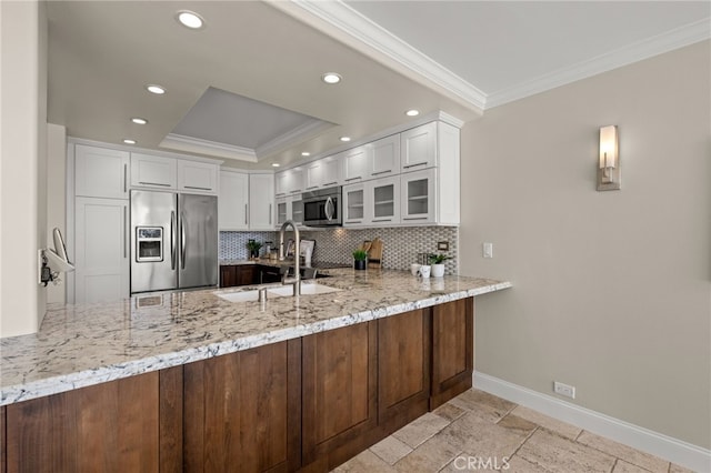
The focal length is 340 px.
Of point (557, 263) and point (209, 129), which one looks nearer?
point (557, 263)

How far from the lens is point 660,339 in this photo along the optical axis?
206cm

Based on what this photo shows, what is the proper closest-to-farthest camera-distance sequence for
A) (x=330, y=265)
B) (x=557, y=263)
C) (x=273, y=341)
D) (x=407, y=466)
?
1. (x=273, y=341)
2. (x=407, y=466)
3. (x=557, y=263)
4. (x=330, y=265)

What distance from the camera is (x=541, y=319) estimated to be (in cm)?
259

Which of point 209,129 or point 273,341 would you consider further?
point 209,129

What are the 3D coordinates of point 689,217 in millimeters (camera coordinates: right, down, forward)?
(1922, -112, 1947)

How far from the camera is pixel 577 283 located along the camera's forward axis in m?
2.40

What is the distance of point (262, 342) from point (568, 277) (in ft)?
7.24

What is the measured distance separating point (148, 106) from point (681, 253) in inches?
148

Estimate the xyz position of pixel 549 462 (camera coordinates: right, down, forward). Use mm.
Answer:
(1137, 1326, 1983)

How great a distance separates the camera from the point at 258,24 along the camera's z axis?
1650 millimetres

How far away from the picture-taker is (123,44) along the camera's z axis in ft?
5.89

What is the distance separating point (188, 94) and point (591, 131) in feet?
9.32

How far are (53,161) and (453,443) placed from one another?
4.00 metres

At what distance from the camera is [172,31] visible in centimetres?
170

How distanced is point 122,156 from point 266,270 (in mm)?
2205

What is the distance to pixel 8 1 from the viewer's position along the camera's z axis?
1276mm

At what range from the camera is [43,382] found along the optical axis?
93cm

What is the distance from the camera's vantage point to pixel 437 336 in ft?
8.32

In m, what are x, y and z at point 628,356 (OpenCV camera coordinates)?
(1.76, 0.78, 2.19)

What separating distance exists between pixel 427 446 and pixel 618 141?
2.31 meters

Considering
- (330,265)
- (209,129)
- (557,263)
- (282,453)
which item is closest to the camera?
(282,453)

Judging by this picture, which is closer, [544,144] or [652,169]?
[652,169]
